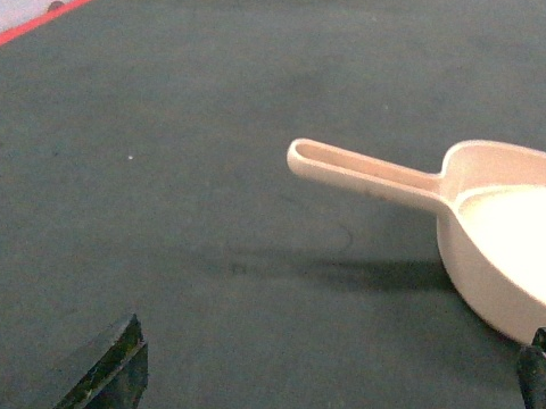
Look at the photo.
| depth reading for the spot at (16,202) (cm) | 48 |
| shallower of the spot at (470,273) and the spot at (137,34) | spot at (470,273) |
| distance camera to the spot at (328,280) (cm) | 38 |
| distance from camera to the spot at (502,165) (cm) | 46 |
